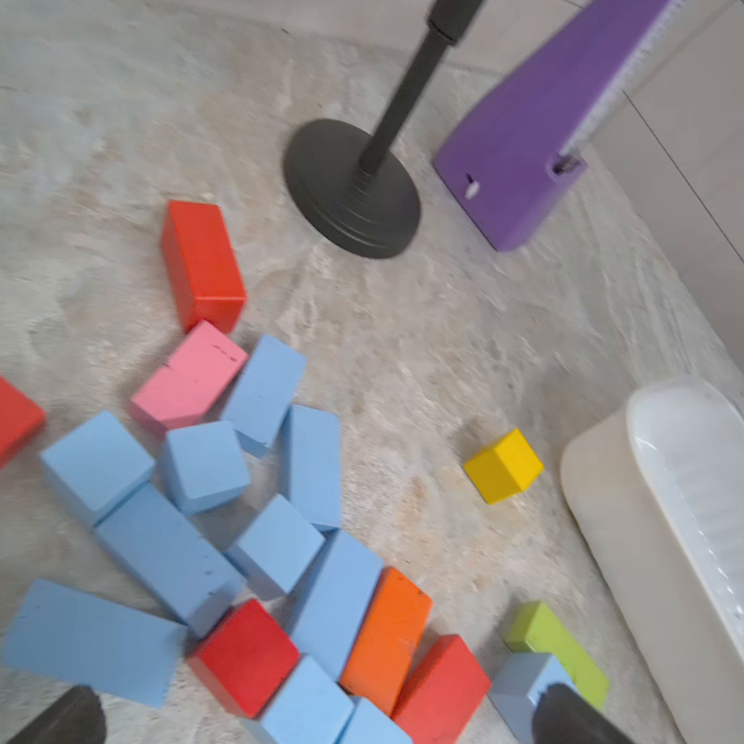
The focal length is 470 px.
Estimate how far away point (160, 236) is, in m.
0.261
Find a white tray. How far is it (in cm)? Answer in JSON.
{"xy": [705, 607], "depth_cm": 25.6}
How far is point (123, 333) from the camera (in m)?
0.230
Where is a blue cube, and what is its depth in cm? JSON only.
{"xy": [97, 464], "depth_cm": 17.5}
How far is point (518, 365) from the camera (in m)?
0.360
